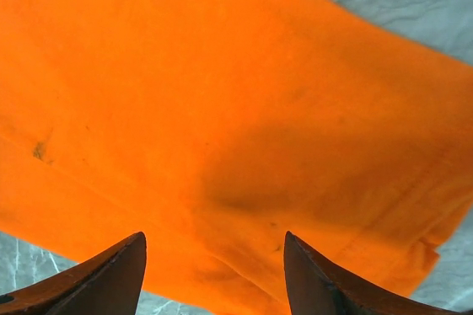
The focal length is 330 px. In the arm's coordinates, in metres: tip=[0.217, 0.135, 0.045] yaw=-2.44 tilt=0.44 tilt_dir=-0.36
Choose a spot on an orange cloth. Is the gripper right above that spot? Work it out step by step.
Orange cloth: pixel (212, 126)
Spot straight below the gripper: (228, 207)
Offset right in the image ≈ -0.008 m
Offset up in the image ≈ 0.043 m
Image right, in the arm's axes = (cos(yaw), sin(yaw)) = (cos(-2.44), sin(-2.44)) = (-0.764, -0.645)
Image up, in the arm's axes = (-sin(yaw), cos(yaw)) = (0.645, -0.764)
Move = offset right × image right + offset up × image up = -0.008 × (-0.764, -0.645) + 0.043 × (0.645, -0.764) = (0.034, -0.028) m
New position = tip + move = (0.217, 0.135) + (0.034, -0.028) = (0.251, 0.107) m
Length of the move = √(0.034² + (-0.028)²) = 0.044 m
Lined up (within 0.02 m)? 0.044 ≥ 0.02, so no
